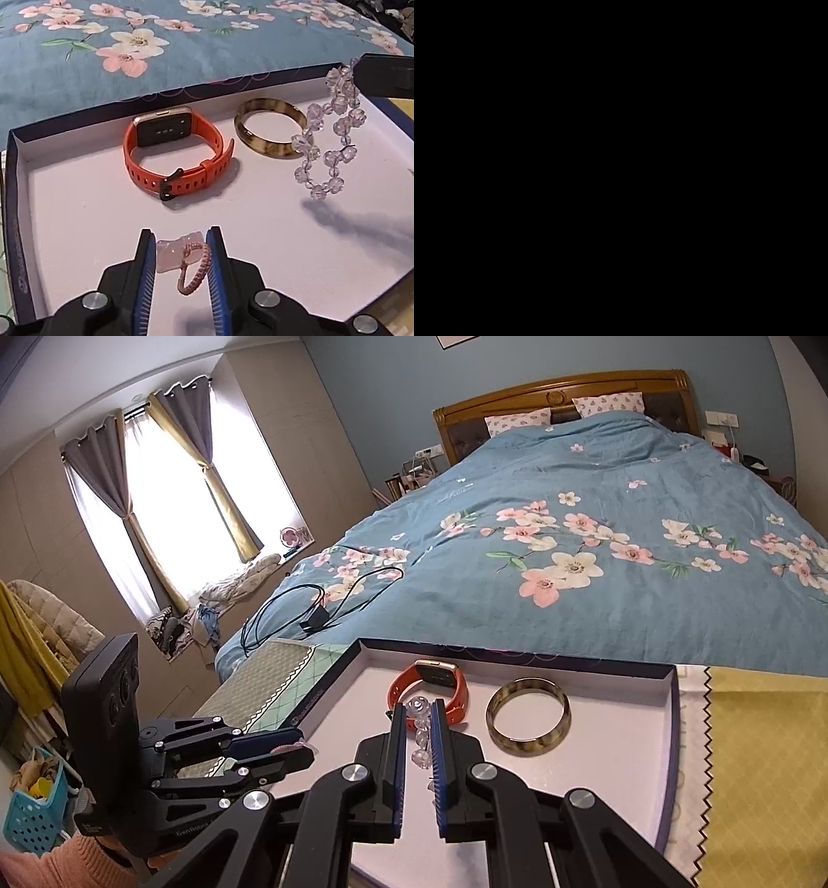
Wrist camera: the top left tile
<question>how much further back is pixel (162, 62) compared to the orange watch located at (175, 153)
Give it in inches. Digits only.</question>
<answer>8.6</answer>
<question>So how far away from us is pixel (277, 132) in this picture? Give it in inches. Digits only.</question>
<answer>10.0</answer>
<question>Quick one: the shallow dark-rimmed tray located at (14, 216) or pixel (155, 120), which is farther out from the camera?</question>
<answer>pixel (155, 120)</answer>
